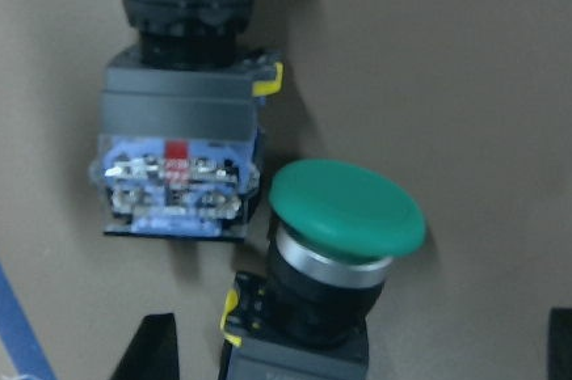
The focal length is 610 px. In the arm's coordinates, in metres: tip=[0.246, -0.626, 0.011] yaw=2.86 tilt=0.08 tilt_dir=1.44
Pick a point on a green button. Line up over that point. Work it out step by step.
Green button: at (343, 206)
Spot straight below the gripper: (357, 325)
Offset right in the image ≈ -0.004 m
Offset up in the image ≈ 0.038 m
Image right, in the arm's axes = (cos(yaw), sin(yaw)) = (cos(2.86), sin(2.86)) = (-0.961, 0.278)
Image up, in the arm's axes = (-sin(yaw), cos(yaw)) = (-0.278, -0.961)
Move = offset right × image right + offset up × image up = -0.004 × (-0.961, 0.278) + 0.038 × (-0.278, -0.961) = (-0.007, -0.038) m
Goal = tip + move = (0.246, -0.626) + (-0.007, -0.038) = (0.239, -0.664) m
Distance to move = √((-0.007)² + (-0.038)²) = 0.039 m
Lined up before moving (within 0.02 m)? 0.039 ≥ 0.02, so no
